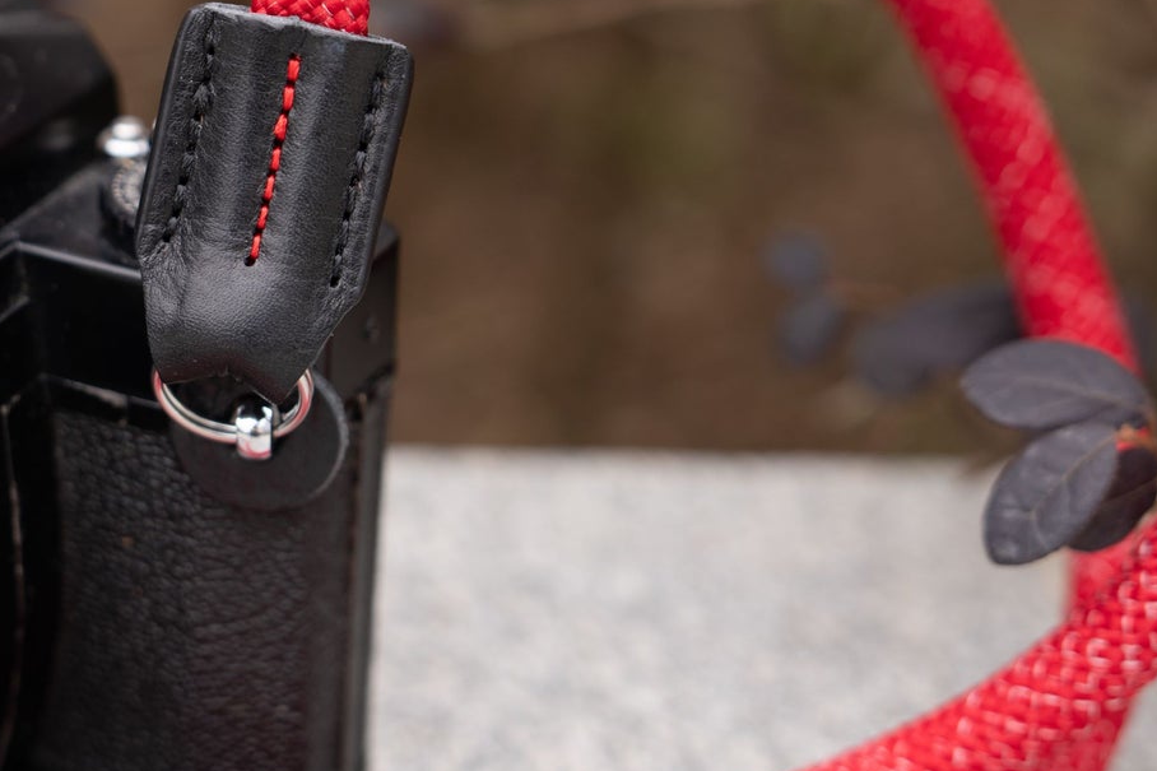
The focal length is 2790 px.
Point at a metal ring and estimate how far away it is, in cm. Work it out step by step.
Pixel: (245, 418)
Edges: (158, 405), (303, 422)
Size in pixels = sqrt((303 - 158)^2 + (422 - 405)^2) = 146 px
Real size ≈ 1.4 cm
Depth = focal length * real size / size in pixels = 2790 * 1.4 / 146 = 26.8 cm
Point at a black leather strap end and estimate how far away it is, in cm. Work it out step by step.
Pixel: (263, 194)
Edges: (223, 377), (303, 24)
Size in pixels = sqrt((303 - 223)^2 + (377 - 24)^2) = 362 px
Real size ≈ 3.3 cm
Depth = focal length * real size / size in pixels = 2790 * 3.3 / 362 = 25.4 cm
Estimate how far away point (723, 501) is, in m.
0.39
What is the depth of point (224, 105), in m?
0.25
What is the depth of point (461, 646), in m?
0.35
